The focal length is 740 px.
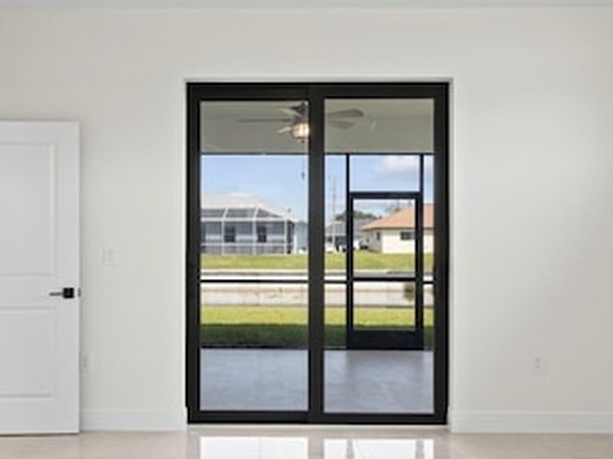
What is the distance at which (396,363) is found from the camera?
538 cm

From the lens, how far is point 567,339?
16.5ft

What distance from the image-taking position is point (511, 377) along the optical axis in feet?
16.5

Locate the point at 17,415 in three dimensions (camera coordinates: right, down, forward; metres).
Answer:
(-1.89, 1.22, 4.65)

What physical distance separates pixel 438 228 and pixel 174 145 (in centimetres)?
189

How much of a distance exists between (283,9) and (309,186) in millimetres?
1181

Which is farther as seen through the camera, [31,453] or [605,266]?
[605,266]

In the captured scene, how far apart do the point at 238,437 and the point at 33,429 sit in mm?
1348

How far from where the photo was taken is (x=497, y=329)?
16.5 feet

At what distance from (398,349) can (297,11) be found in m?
2.44

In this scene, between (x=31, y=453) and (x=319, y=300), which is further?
(x=319, y=300)

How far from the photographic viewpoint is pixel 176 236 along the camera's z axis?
16.2 feet

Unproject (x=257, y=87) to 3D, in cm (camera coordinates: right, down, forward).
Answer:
(-35, -97, 512)

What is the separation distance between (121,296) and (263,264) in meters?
0.99

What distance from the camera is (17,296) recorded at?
4.69 metres

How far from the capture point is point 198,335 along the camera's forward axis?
5.04 m

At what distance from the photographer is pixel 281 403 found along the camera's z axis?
509 cm

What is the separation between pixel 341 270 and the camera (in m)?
5.18

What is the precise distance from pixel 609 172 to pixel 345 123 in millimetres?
1768

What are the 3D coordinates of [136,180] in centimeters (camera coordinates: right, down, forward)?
(-115, -33, 492)
